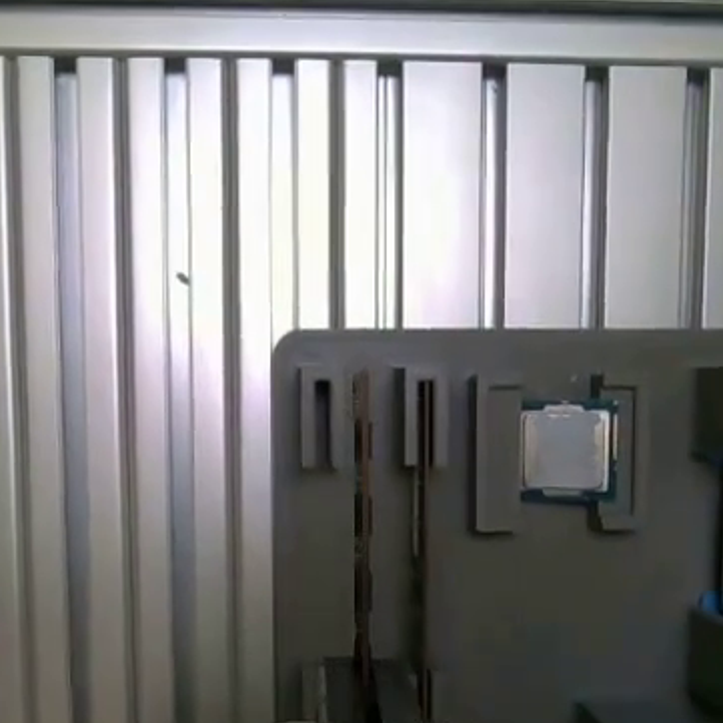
the processor chip width (real)	3.4 cm.
direct distance the processor chip located at x=567, y=437–the grey parts tray located at x=557, y=603	6.4 cm.
